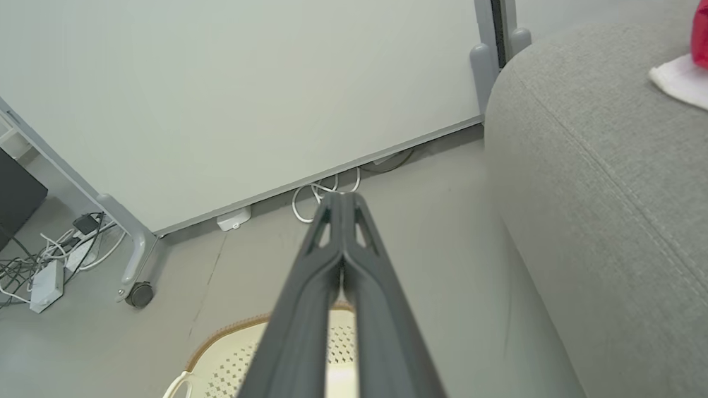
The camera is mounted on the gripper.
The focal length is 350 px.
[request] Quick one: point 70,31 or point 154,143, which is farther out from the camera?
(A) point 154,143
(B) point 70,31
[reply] (A)
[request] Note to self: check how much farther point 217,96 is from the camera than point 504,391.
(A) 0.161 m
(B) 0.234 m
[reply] (B)
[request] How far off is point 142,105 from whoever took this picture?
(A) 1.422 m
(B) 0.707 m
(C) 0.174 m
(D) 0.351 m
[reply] (B)
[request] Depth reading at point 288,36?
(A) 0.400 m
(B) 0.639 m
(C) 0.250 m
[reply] (B)
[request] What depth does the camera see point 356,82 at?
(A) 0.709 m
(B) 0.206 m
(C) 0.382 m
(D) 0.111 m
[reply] (A)
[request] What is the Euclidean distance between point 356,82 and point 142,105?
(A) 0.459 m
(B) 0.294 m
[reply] (A)
